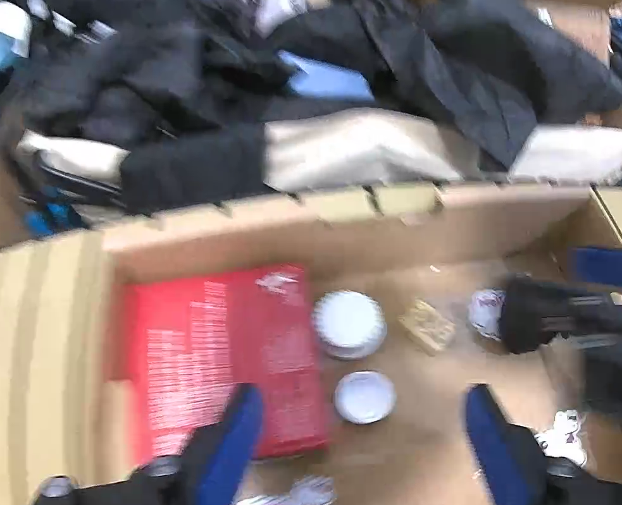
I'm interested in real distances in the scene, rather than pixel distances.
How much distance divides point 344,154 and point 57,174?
30.6 cm

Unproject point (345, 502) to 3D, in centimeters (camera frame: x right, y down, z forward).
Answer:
(1.5, 13.3, 17.8)

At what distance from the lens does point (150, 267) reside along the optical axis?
0.678 feet

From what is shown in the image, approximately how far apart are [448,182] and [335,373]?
0.217 metres

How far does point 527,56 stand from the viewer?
0.243 metres

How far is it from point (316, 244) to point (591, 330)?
0.152 metres

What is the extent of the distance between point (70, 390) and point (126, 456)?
9.2 cm

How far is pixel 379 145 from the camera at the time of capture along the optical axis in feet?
1.051

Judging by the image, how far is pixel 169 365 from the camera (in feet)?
0.617

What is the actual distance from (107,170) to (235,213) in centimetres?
23.0

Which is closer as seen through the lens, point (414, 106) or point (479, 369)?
point (479, 369)

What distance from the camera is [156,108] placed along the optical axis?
1.111ft

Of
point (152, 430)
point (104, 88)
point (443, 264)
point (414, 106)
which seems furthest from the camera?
point (104, 88)

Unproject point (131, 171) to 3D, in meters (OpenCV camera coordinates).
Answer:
(-0.173, -0.080, 0.342)

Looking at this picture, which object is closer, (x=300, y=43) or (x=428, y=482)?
(x=428, y=482)

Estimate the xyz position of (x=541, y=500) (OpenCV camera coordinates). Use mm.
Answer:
(46, 51, 57)

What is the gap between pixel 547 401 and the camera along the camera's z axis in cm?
20.0

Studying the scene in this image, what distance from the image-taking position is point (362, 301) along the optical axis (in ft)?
0.737

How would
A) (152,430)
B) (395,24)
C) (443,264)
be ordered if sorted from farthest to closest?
(395,24), (443,264), (152,430)

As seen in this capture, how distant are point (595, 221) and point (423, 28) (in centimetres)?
19.8

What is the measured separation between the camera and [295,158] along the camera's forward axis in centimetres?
33.8

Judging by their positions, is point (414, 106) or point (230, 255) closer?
point (230, 255)

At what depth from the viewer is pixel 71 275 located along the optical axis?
10.64 inches
